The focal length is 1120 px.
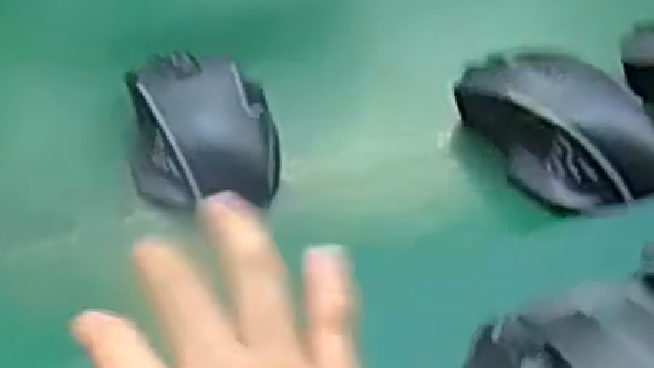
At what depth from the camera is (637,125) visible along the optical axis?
55.0 cm

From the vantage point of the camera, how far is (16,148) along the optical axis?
2.285 ft

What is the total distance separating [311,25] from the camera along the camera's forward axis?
0.73 meters

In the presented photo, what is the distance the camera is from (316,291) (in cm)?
35.7

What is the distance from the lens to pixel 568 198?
0.54m

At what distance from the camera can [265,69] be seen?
722 mm

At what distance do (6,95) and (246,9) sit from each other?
6.67 inches

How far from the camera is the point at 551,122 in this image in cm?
54.3

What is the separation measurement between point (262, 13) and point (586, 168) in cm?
27.8

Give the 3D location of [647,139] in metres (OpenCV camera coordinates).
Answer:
(0.149, -0.021, 0.546)

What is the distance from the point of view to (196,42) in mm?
729

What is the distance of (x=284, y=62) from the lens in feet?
2.37

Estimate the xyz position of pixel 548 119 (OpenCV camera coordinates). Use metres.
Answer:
(0.104, -0.031, 0.544)

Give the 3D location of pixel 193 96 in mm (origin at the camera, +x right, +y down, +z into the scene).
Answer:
(-67, -44, 561)

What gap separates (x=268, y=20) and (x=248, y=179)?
0.714ft

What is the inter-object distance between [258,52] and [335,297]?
395 mm
